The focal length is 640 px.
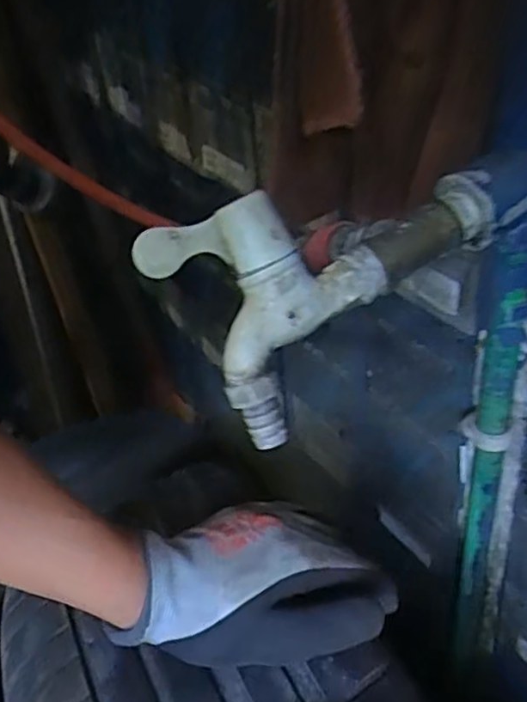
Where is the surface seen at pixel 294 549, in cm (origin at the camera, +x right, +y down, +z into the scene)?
(1.9, 12.0, 38.9)

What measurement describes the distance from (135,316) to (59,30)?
40.9 centimetres

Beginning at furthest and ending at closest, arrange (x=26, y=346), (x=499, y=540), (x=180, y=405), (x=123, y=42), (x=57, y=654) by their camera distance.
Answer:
(x=180, y=405) → (x=26, y=346) → (x=123, y=42) → (x=499, y=540) → (x=57, y=654)

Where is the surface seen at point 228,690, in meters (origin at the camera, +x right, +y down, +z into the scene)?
(-0.020, 0.195, 0.368)

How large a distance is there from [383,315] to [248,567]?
0.724 ft

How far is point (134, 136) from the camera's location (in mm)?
766

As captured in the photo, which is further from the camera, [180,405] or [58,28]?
[180,405]

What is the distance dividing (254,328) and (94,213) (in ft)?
2.280

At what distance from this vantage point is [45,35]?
2.691 ft

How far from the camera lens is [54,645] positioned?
413mm

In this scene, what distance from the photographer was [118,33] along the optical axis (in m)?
0.678

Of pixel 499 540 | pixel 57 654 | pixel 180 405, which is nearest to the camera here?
pixel 57 654

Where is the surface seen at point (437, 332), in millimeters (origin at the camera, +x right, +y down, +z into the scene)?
(120, -13, 442)

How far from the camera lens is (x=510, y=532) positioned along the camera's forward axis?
48.5 cm

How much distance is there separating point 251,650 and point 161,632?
0.051 metres

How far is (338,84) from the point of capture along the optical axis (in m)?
0.260

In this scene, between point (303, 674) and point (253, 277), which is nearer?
point (253, 277)

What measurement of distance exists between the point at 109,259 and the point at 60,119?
0.205 metres

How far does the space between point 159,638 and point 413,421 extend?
0.264 meters

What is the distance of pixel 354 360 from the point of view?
0.559m

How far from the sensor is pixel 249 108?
518 mm

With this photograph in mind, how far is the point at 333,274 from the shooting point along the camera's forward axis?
0.275m

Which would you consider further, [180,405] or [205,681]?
[180,405]
